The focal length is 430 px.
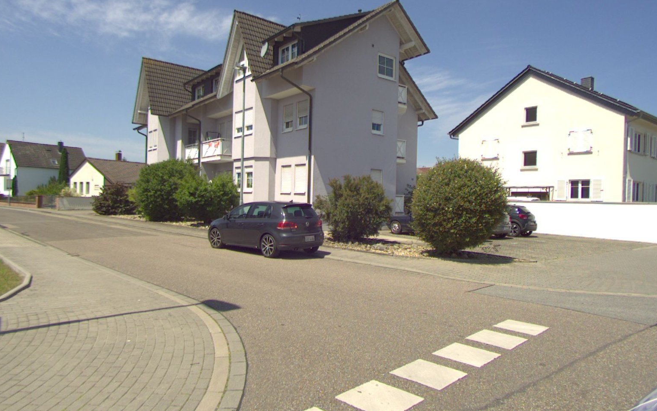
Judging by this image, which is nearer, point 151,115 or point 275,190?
point 275,190

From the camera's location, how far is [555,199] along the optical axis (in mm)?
23605

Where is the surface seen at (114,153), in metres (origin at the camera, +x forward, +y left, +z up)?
(48.07, 24.97, 5.82)

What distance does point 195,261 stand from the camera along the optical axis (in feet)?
32.8

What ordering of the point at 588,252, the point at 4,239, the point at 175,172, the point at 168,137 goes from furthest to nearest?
1. the point at 168,137
2. the point at 175,172
3. the point at 588,252
4. the point at 4,239

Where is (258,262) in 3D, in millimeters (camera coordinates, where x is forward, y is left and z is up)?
(10157, 1700, -1319)

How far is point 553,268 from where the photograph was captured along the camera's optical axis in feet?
34.9

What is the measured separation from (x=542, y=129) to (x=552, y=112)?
1104 mm

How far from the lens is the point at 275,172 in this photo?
69.3 ft

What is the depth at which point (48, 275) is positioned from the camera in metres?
7.42

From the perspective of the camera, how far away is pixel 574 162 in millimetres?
27149

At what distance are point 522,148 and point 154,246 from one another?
25.3 metres

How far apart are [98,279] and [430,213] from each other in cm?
787

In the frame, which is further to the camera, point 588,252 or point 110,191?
point 110,191

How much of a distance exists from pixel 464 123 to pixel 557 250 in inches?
773

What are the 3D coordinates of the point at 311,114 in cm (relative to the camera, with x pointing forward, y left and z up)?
(1882, 77, 387)

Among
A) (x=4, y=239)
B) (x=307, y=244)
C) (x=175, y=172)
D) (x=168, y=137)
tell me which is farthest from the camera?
(x=168, y=137)

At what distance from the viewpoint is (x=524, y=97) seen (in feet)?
96.4

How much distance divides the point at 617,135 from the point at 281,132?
19283 mm

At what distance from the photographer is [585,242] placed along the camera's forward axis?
18275mm

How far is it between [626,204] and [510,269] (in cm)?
1487

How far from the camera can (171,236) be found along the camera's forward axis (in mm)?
15925
